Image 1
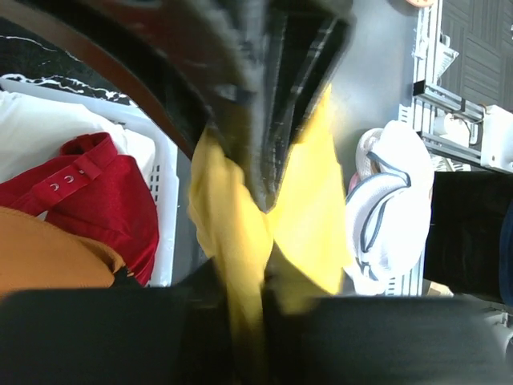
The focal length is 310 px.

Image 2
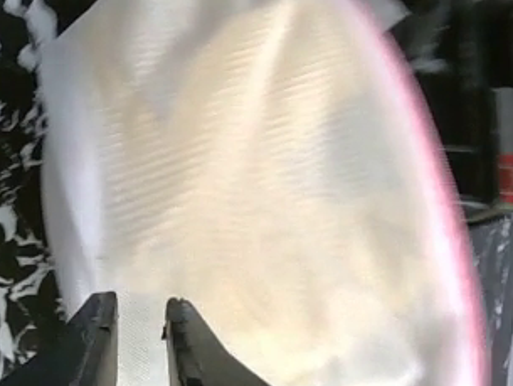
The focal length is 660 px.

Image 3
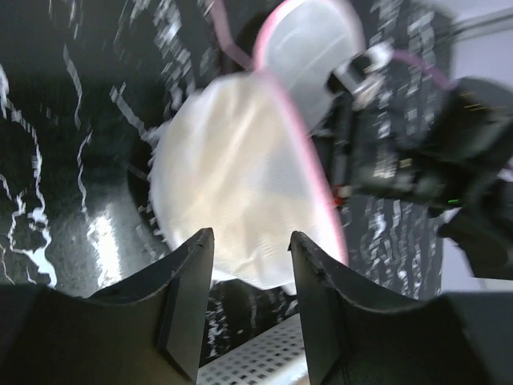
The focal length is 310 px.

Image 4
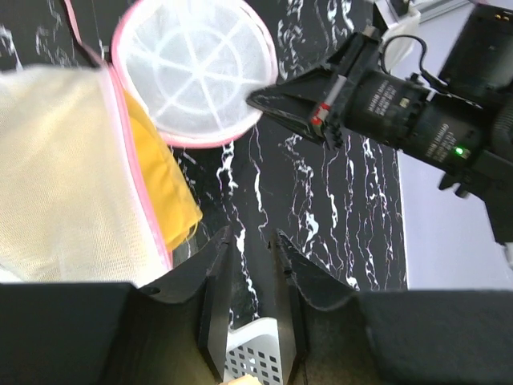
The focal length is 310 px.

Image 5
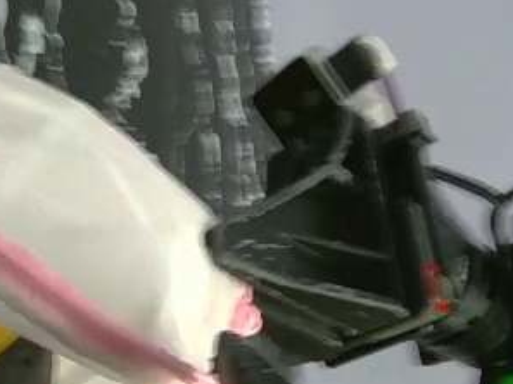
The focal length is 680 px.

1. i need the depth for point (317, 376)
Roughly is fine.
84cm, roughly.
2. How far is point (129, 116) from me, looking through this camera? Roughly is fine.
45cm or so.
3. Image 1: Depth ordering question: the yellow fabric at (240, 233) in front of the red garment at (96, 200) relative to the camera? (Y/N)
Y
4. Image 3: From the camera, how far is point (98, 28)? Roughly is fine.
I'd estimate 23cm.
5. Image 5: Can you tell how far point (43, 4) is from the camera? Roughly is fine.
Looks like 37cm.
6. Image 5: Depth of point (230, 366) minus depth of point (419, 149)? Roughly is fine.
Just about -18cm.
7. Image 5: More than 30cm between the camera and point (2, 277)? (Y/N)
N
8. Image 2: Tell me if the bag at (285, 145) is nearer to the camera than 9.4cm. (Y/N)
N
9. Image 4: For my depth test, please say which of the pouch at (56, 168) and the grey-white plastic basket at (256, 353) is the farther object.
It's the grey-white plastic basket.
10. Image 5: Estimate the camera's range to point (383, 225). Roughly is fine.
I'd say 27cm.
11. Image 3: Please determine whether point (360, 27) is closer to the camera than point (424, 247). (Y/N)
Y
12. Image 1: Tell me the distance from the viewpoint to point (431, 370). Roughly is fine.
I'd estimate 3cm.
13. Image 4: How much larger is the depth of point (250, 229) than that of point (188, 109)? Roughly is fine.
8cm.
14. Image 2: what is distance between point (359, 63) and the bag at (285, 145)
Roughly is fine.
Roughly 4cm in a straight line.
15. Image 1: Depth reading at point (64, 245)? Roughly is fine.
21cm or so.
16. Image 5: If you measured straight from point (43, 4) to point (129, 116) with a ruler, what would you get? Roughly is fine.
Around 10cm, point to point.
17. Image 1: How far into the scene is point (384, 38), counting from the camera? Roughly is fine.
I'd say 63cm.
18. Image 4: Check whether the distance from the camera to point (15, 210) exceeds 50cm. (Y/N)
N
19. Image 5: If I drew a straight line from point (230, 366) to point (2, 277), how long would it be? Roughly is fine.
I'd say 5cm.
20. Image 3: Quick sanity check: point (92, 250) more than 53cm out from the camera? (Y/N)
N
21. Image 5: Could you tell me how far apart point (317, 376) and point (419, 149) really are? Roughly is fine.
The distance is about 59cm.
